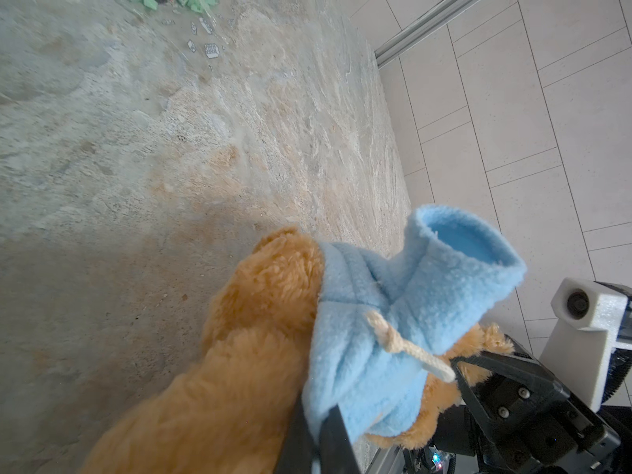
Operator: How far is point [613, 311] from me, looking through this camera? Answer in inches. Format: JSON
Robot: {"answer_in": 7.2}
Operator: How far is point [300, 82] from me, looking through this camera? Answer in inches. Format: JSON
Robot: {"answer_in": 14.3}
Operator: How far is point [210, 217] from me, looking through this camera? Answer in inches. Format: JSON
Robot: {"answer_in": 7.9}
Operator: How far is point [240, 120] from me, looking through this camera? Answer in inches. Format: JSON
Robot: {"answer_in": 9.9}
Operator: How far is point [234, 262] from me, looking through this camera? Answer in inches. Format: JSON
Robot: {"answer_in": 8.2}
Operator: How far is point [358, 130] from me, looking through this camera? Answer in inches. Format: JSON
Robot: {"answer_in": 19.6}
